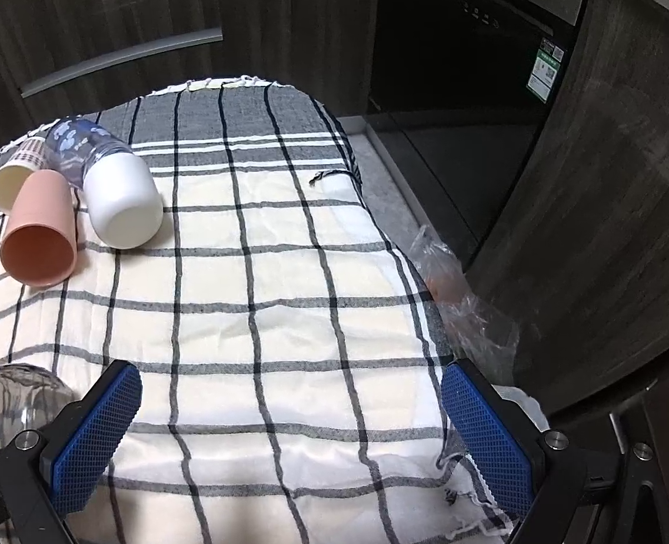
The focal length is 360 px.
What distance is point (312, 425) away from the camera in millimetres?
219

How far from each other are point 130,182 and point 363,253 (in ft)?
0.664

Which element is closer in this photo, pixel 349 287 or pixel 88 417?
pixel 88 417

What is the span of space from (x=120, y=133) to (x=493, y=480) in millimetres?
500

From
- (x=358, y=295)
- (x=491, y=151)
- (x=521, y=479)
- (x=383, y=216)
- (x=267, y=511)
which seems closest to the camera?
(x=521, y=479)

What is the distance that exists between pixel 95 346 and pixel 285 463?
0.558ft

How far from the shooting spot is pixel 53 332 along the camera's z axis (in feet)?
0.769

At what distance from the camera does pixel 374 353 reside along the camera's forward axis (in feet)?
0.826

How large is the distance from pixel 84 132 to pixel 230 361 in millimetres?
272

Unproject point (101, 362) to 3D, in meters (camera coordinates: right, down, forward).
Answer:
(-0.174, 0.071, 0.228)

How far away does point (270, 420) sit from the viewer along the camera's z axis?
0.714 ft

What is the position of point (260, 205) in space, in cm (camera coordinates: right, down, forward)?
(-6.7, -6.1, 32.5)

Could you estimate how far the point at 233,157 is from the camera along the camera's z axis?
361 millimetres

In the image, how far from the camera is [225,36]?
0.749 meters

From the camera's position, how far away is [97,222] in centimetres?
24.9

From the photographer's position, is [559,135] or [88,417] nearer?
[88,417]

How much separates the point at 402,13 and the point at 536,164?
0.488 metres

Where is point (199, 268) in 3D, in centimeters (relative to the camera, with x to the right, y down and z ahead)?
(-11.0, -0.2, 28.3)

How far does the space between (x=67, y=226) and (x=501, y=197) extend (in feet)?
2.053

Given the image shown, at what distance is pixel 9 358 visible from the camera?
0.699ft

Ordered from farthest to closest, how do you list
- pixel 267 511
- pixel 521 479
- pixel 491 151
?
pixel 491 151 → pixel 267 511 → pixel 521 479

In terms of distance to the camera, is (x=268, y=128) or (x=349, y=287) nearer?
(x=349, y=287)

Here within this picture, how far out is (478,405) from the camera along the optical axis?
0.089 meters
